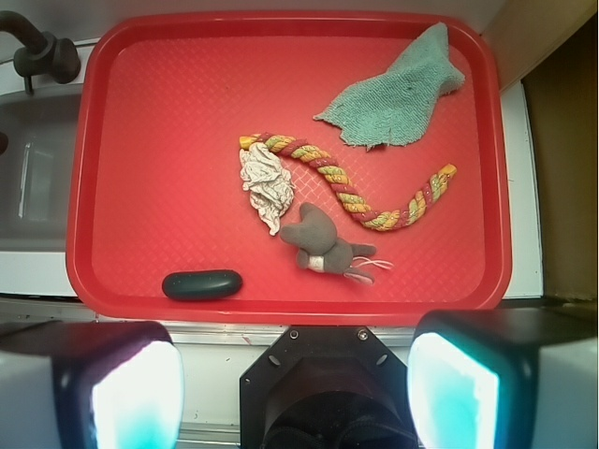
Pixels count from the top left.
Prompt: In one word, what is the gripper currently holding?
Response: Nothing

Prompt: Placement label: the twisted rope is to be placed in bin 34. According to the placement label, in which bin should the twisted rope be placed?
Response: Bin 34

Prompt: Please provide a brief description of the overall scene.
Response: A red tray holds several separate items, including a soft grey toy, a multicoloured twisted rope, a cloth, a crumpled pale item and a dark oblong object. Part of a grey sink with a dark tap is visible to the left, and the gripper appears along the bottom edge of the view.

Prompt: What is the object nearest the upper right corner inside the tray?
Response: It is a piece of teal cloth.

Prompt: From the camera, how far is the spot at pixel 264,186, in inches? Return JSON.
Response: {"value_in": 10.1}

Prompt: Say how far pixel 176,35 is from the blue-grey terry cloth at pixel 401,93. In inches, please. Return JSON.
Response: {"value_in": 9.1}

